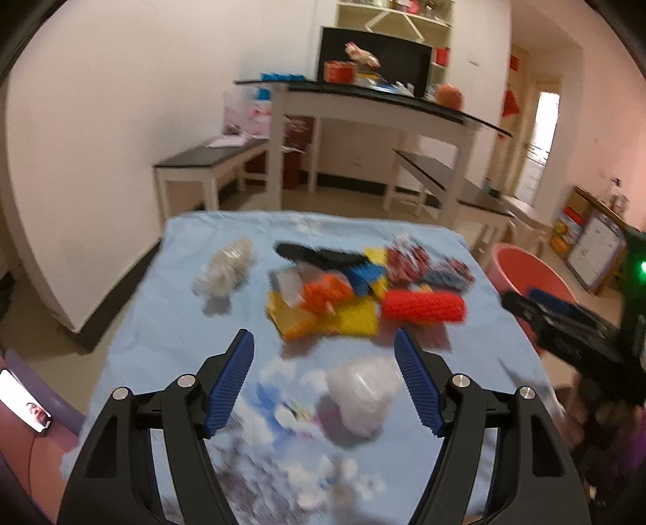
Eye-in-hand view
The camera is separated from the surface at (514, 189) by 2.6 metres.
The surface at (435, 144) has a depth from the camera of 1.6 metres.
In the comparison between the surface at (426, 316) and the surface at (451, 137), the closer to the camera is the surface at (426, 316).
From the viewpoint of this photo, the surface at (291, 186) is 1.8 metres away.
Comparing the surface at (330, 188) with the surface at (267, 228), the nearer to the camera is the surface at (267, 228).
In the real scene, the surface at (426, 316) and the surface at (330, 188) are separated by 1.8 metres, point to point.
